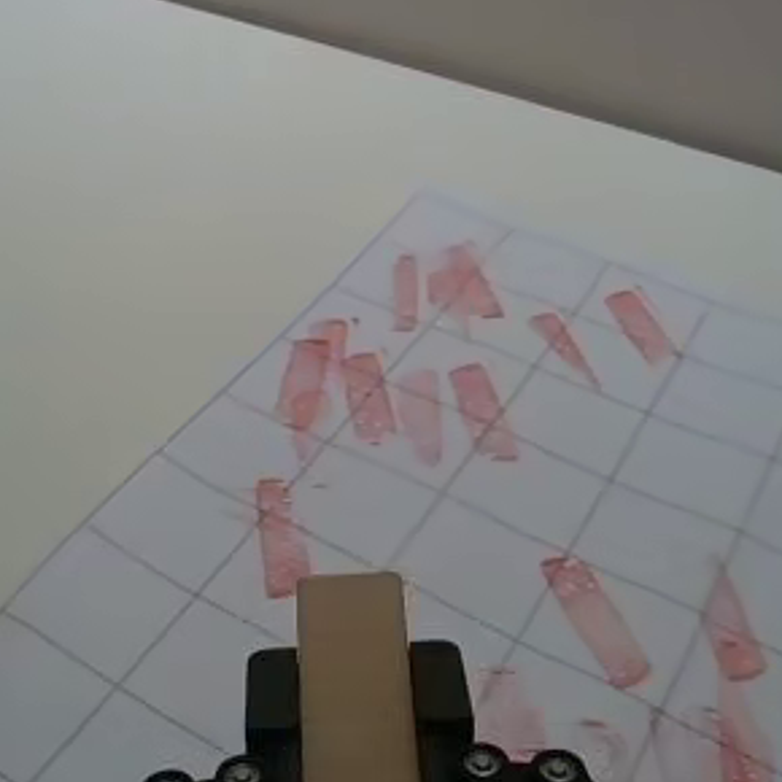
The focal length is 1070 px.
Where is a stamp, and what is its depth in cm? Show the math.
Position in the image: (354, 688)
Edges: (301, 738), (419, 731)
Apparent size = √((419 - 301)² + (738 - 731)²) = 118 px
True size ≈ 1.8 cm
Depth = focal length × true size / apparent size = 1070 × 1.8 / 118 = 16.3 cm
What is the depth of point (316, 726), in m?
0.157
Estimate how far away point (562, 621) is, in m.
0.278
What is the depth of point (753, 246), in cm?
38.5
